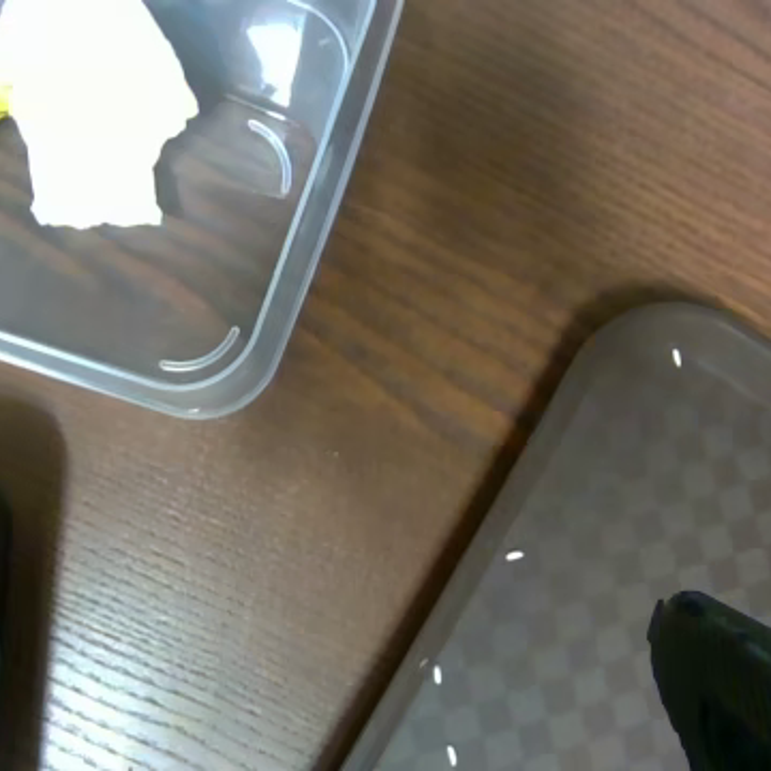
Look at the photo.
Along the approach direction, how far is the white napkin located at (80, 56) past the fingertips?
174mm
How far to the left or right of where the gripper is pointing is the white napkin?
78mm to the left
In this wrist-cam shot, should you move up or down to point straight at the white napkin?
Up
